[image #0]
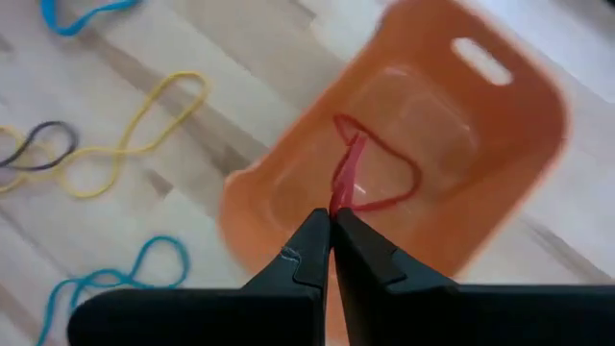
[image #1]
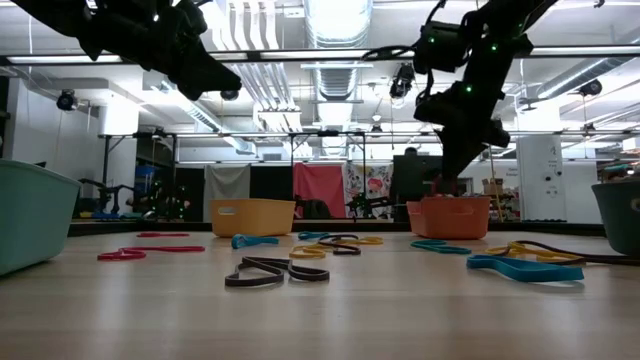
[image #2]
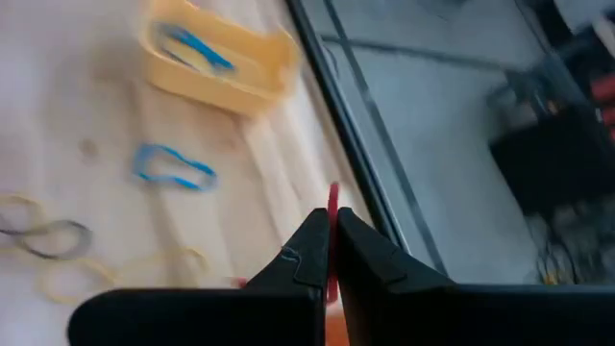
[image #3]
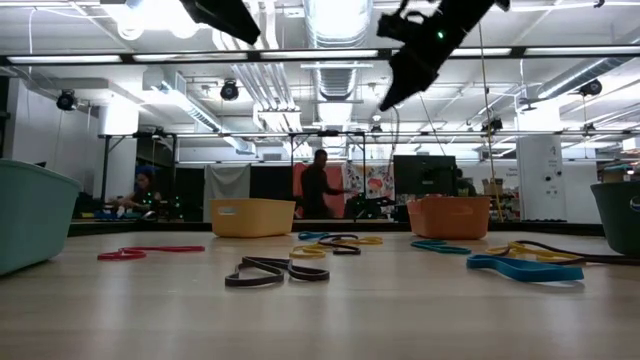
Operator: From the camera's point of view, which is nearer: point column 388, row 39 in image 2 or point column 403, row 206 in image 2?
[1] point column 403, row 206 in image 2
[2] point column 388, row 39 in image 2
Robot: 1
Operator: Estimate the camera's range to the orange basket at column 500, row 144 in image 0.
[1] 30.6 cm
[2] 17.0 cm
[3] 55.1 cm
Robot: 2
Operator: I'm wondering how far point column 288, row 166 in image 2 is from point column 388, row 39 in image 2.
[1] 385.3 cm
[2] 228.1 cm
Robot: 2
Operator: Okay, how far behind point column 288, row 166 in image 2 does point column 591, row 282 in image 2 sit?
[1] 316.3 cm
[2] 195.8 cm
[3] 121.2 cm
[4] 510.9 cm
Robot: 2
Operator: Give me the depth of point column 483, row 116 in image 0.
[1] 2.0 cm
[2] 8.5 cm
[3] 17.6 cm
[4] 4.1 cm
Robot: 3
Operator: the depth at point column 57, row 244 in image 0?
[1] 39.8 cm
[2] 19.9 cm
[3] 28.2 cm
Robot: 2
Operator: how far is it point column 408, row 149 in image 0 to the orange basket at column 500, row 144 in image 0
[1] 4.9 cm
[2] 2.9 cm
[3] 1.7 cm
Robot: 1
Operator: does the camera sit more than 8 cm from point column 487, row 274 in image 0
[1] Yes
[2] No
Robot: 1
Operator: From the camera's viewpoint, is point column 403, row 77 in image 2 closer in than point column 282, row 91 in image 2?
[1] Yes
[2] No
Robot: 2
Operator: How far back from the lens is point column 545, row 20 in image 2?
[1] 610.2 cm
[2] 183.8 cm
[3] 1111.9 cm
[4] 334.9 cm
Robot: 4
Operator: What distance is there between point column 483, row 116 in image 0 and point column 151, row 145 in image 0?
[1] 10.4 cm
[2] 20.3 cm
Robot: 2
